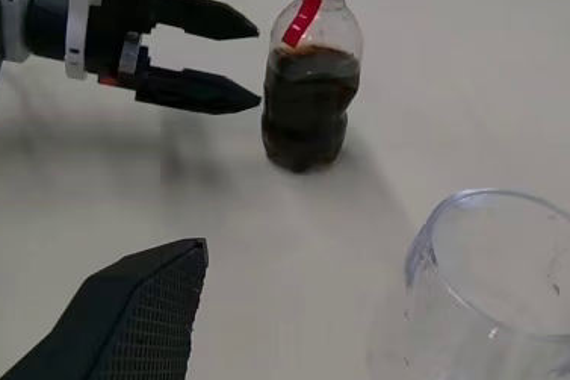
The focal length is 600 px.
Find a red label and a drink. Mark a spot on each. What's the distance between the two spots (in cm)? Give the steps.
Red label: at (312, 2), depth ~ 36.0 cm
Drink: at (312, 82), depth ~ 37.8 cm
Difference across the image ~ 4.5 cm
Depth difference = 37.8 - 36.0 = 1.8 cm
Total distance = sqrt(difference across the image**2 + depth difference**2) = sqrt(4.5**2 + 1.8**2) = 4.8 cm
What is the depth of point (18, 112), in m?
0.416
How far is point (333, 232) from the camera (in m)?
0.389
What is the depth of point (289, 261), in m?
0.364
